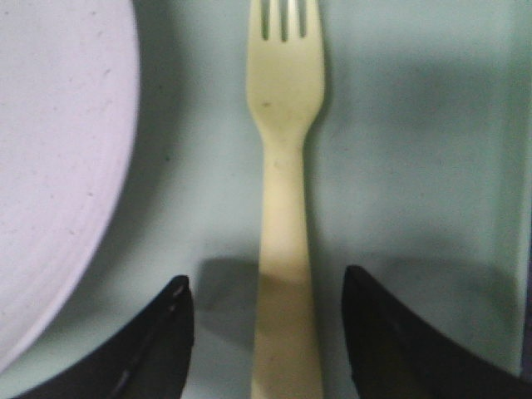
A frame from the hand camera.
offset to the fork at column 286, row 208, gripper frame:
right: 0.4 centimetres, up: 2.1 centimetres, forward: 1.8 centimetres
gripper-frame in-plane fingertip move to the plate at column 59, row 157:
left: 7.1 centimetres, up: 3.3 centimetres
